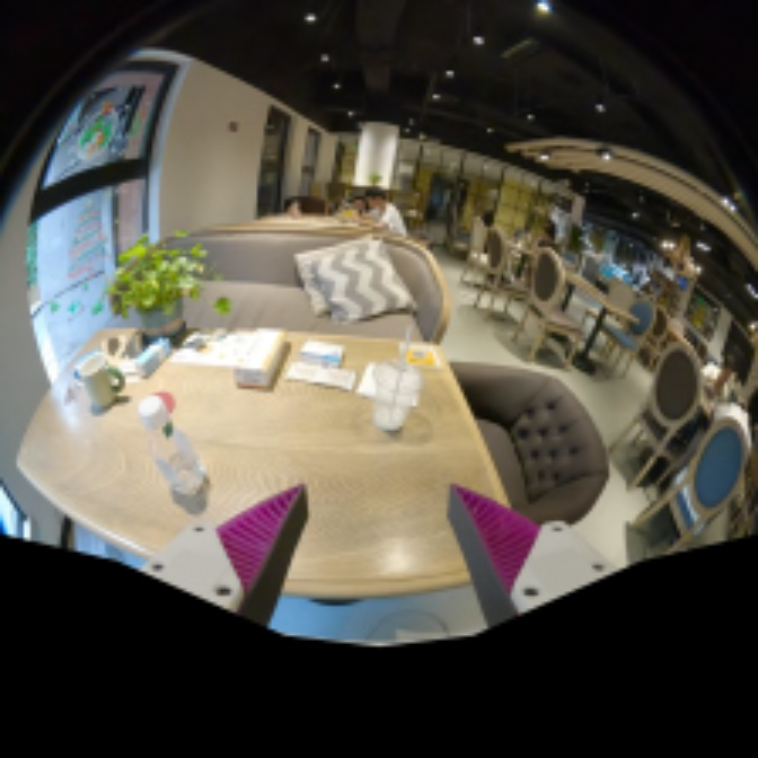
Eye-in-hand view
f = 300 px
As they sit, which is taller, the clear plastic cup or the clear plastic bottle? clear plastic bottle
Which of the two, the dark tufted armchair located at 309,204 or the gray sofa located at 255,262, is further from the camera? dark tufted armchair
